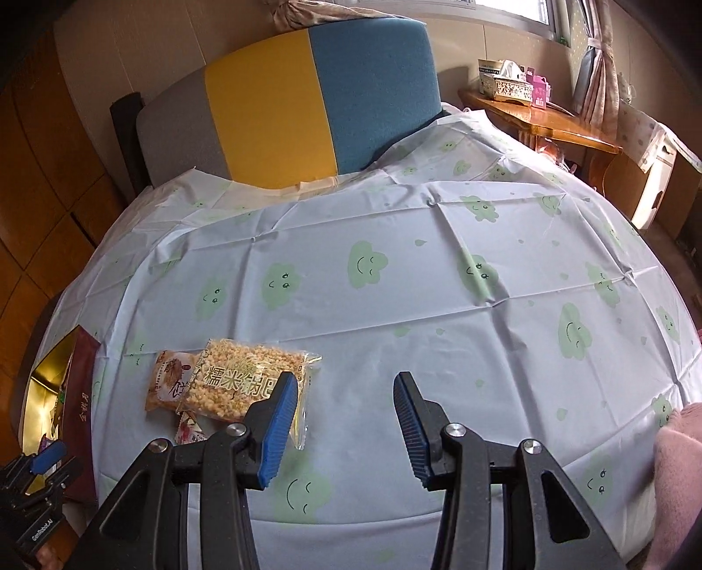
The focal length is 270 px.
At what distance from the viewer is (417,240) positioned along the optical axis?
0.302 metres

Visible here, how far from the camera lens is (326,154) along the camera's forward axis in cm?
78.0

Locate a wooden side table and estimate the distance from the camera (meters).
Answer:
(539, 118), 0.524 meters

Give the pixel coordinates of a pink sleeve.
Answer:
(675, 456)

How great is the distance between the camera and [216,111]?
0.653 m

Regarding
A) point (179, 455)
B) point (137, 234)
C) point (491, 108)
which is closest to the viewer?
point (179, 455)

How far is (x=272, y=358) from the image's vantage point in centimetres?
21.6

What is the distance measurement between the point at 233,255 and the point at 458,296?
0.942ft

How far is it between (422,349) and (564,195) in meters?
0.376

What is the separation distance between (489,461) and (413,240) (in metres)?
0.272

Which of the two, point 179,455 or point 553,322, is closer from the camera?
point 179,455

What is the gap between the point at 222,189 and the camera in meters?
0.735

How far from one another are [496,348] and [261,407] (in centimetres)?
20.3

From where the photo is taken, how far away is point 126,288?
34.2 centimetres

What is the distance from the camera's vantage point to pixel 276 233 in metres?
0.353

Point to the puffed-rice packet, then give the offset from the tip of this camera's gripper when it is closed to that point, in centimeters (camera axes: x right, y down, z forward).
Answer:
(246,381), offset (-7.9, 2.3, 7.0)

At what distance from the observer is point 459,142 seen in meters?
0.550

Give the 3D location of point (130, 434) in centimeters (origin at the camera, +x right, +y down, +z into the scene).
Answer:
(-24.1, 14.4, 20.4)

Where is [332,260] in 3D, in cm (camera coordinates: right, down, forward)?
(-1.4, -5.3, 30.7)

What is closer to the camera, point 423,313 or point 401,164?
point 423,313

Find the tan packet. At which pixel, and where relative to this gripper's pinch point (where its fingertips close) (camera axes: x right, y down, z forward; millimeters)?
[170,379], offset (-174, 36, 90)
